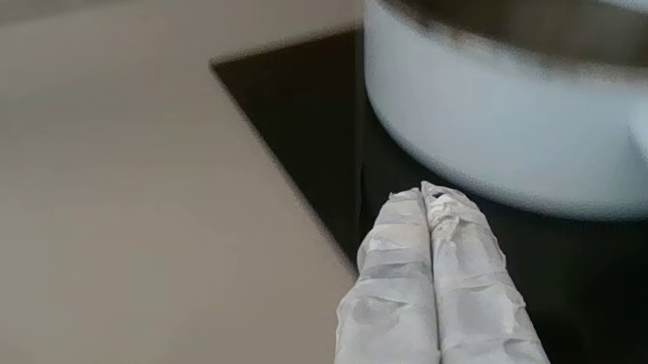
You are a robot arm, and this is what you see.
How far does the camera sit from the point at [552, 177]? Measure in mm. about 342 millimeters
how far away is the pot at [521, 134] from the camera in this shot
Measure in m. about 0.332 meters
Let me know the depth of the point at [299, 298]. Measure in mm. about 318 millimeters
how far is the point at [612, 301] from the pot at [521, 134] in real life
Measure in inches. about 4.3 inches
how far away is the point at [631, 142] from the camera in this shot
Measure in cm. about 31.6 centimeters
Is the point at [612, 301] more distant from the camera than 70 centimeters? no
